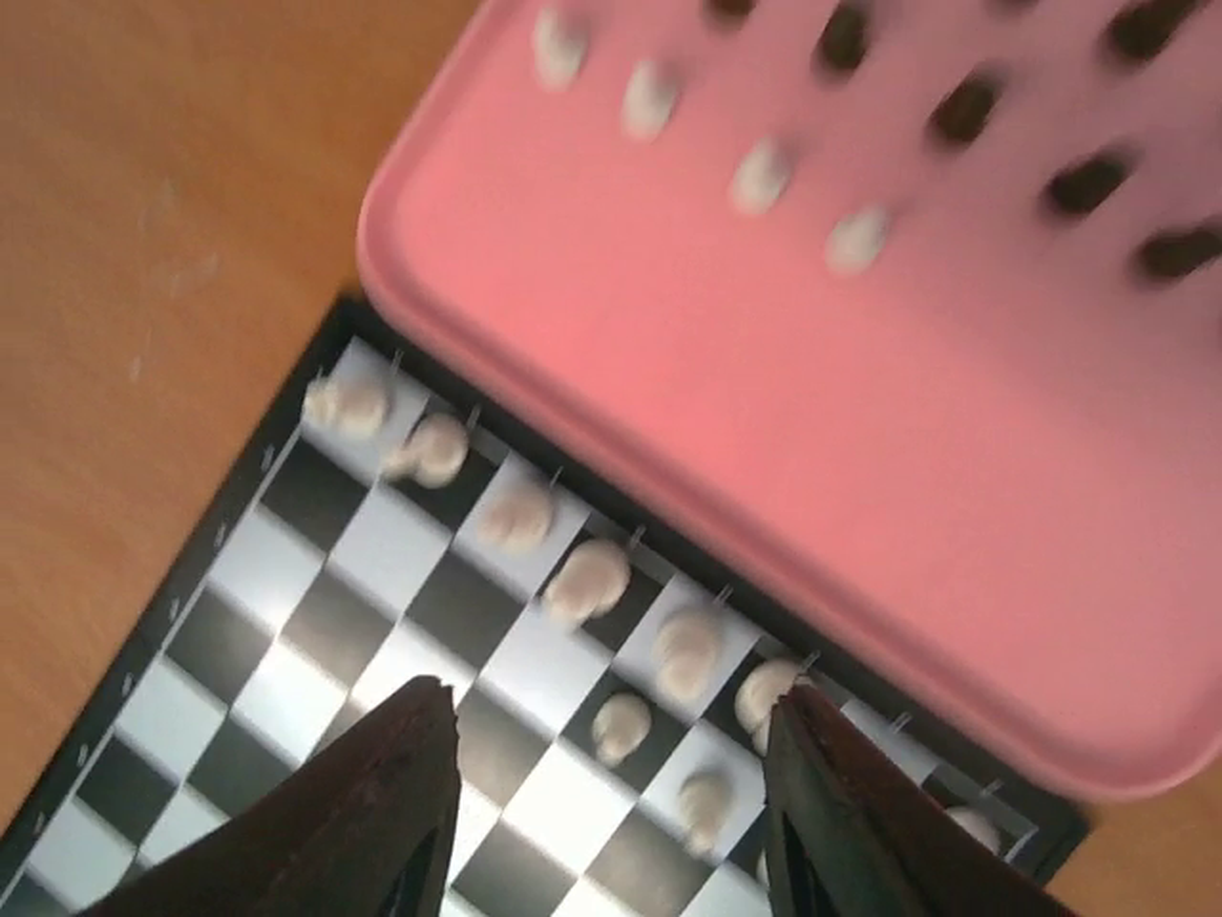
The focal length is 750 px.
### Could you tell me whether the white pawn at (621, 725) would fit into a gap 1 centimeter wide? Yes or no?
No

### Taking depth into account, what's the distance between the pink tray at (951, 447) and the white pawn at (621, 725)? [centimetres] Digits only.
13.3

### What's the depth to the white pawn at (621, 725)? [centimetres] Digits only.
23.1

